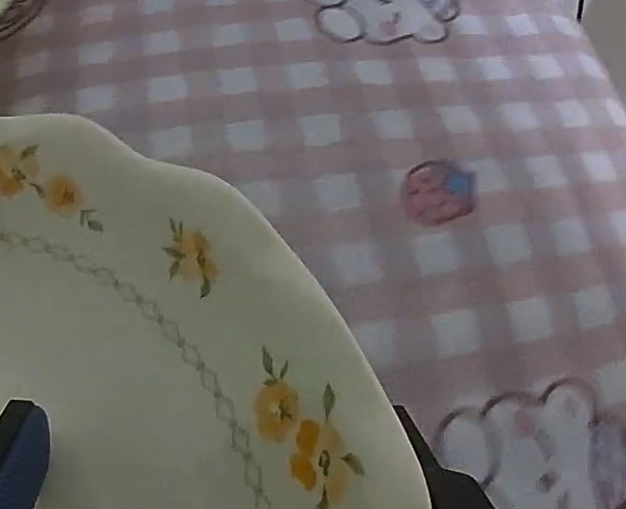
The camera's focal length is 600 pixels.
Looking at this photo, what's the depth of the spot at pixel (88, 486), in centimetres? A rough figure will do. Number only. 11
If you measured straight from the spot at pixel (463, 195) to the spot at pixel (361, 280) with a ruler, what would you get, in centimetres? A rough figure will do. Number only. 5
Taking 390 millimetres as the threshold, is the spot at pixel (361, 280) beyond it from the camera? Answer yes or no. no
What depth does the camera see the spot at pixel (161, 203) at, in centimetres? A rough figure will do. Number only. 12
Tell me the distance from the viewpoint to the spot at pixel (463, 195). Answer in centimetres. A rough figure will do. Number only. 18
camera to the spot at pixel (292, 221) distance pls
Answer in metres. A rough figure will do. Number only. 0.17
